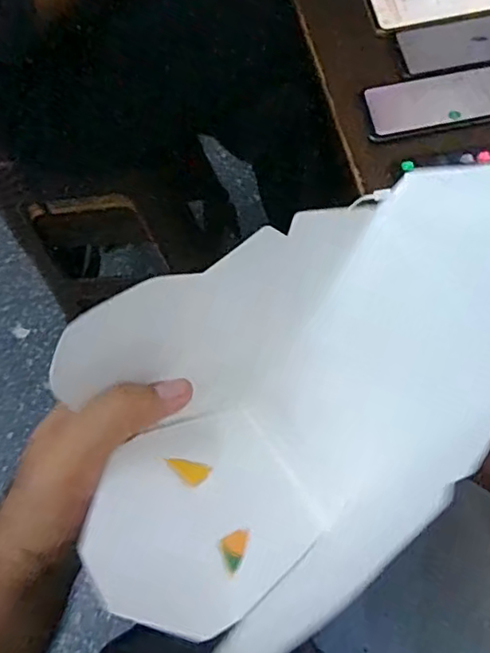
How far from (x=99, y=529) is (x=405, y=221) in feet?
0.619

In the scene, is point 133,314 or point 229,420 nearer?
point 133,314

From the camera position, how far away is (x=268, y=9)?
0.776 meters

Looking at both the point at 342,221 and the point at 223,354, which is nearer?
the point at 342,221

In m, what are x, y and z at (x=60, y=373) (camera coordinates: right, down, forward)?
(-0.077, 0.020, 0.255)

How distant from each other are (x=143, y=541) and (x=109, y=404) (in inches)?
2.61

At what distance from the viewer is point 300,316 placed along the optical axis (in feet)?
0.919

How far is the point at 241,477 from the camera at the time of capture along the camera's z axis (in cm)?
30.4

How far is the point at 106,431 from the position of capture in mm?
266

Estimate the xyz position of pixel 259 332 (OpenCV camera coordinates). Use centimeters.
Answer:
(0.8, 0.3, 28.4)

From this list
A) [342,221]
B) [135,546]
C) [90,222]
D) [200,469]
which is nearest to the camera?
[342,221]

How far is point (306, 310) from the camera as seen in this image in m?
0.278

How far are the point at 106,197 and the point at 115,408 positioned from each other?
0.775 meters

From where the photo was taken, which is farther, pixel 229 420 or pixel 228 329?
pixel 229 420

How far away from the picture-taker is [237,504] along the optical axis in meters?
0.301

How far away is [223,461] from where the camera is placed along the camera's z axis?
0.305 m

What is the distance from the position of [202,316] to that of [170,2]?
0.680m

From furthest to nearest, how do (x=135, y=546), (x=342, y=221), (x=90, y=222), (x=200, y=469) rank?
(x=90, y=222), (x=200, y=469), (x=135, y=546), (x=342, y=221)

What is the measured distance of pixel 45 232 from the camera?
991 millimetres

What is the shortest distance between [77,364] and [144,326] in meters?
0.032

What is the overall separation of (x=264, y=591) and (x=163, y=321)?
5.54 inches

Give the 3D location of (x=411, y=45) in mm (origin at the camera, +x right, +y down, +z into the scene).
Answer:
(189, -316, 624)

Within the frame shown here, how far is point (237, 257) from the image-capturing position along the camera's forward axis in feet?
0.819
